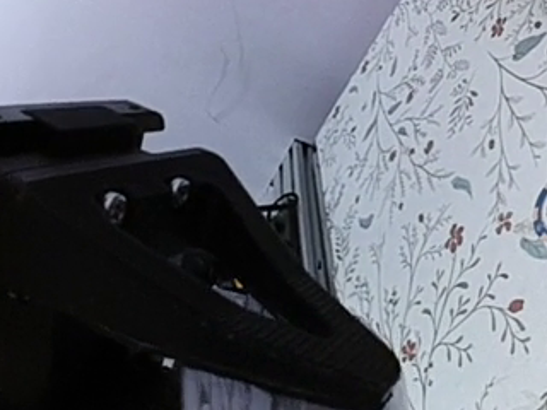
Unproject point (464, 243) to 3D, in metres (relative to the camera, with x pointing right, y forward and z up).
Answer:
(0.115, 0.338, -0.023)

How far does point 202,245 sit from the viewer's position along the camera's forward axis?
0.454 feet

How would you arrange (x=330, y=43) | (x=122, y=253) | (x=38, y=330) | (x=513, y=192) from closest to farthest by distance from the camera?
1. (x=122, y=253)
2. (x=38, y=330)
3. (x=513, y=192)
4. (x=330, y=43)

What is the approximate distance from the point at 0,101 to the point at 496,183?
0.676 metres

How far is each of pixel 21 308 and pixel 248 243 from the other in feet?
0.174

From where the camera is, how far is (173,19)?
0.689 metres

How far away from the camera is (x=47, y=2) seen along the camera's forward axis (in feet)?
2.198

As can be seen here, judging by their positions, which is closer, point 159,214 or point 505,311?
point 159,214

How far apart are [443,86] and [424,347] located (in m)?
0.211

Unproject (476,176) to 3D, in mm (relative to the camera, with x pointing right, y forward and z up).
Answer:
(127, 352, 18)

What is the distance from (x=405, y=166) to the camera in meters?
0.451

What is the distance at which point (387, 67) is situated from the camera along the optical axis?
1.860ft

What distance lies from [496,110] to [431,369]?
0.171 m

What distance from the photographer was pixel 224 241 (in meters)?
0.135

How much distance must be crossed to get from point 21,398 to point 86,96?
2.218 ft

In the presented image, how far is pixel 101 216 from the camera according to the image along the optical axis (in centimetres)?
10.4

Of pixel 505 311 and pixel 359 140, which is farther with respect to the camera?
pixel 359 140

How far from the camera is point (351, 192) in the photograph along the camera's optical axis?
21.15 inches

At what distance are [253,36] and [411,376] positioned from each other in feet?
1.612

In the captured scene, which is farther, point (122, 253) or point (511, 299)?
point (511, 299)

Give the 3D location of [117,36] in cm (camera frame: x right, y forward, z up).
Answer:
(-20.1, 70.1, 21.0)

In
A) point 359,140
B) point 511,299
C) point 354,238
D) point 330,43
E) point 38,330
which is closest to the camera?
point 38,330

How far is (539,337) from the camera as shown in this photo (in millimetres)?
250
